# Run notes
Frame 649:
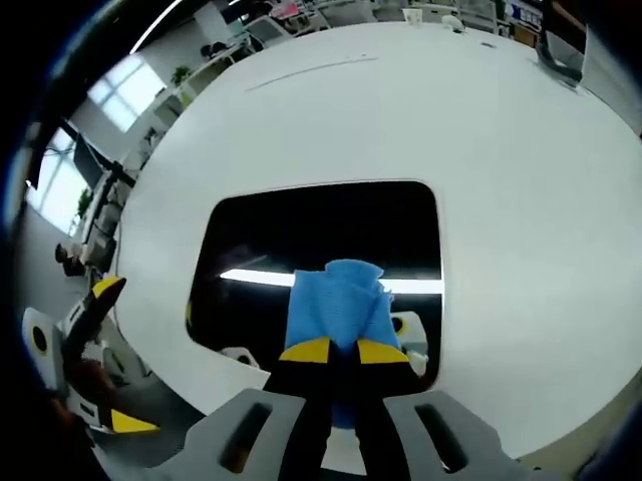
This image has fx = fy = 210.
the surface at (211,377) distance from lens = 15 cm.
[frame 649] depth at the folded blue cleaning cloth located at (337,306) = 11 cm.
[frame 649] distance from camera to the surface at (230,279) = 17 cm.
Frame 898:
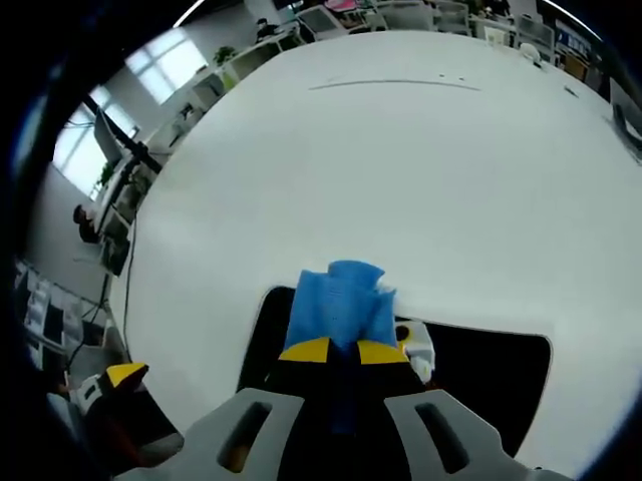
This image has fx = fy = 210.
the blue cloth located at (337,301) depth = 11 cm.
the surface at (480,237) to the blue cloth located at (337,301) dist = 12 cm.
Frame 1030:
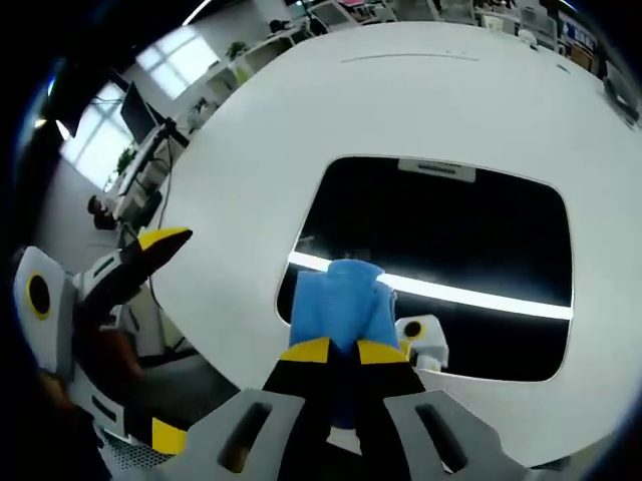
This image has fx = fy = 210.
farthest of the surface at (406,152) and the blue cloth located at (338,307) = The surface at (406,152).
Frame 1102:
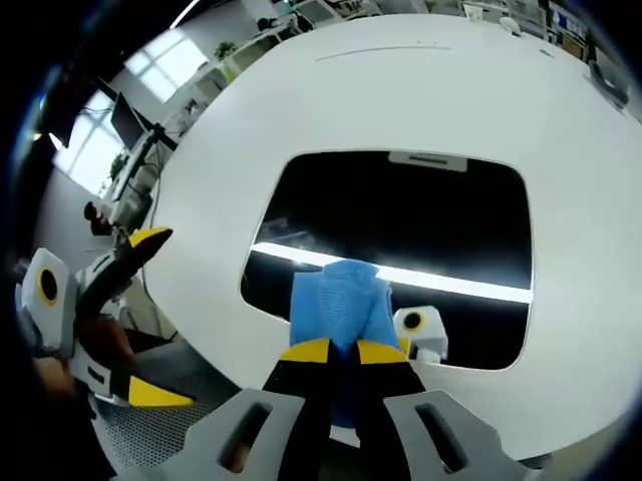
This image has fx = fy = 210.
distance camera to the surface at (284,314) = 16 cm.
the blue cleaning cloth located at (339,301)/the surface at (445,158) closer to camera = The blue cleaning cloth located at (339,301).
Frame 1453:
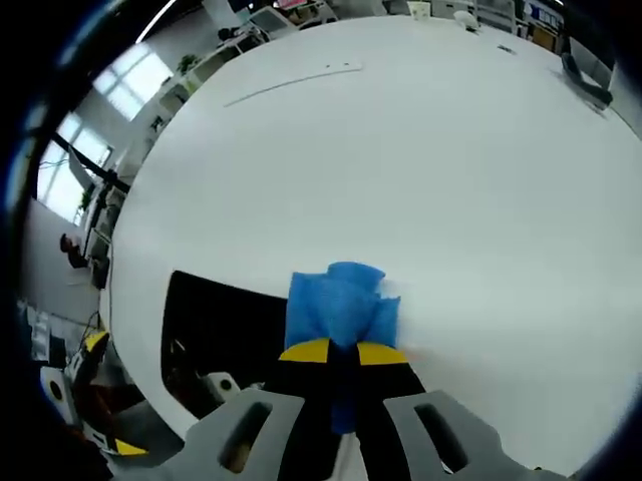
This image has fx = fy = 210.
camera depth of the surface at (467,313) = 12 cm.
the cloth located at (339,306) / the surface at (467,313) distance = 9 cm.
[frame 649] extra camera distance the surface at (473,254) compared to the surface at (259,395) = 8 cm.
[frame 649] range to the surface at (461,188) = 15 cm.
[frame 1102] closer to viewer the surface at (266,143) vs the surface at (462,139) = The surface at (462,139).
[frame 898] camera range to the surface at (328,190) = 19 cm.
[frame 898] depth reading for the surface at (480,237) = 13 cm.
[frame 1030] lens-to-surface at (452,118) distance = 18 cm.
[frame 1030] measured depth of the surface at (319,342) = 10 cm.
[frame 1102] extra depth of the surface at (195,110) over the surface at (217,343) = 292 cm.
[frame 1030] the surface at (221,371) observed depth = 16 cm.
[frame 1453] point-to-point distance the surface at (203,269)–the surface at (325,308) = 16 cm.
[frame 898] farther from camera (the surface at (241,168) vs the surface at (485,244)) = The surface at (241,168).
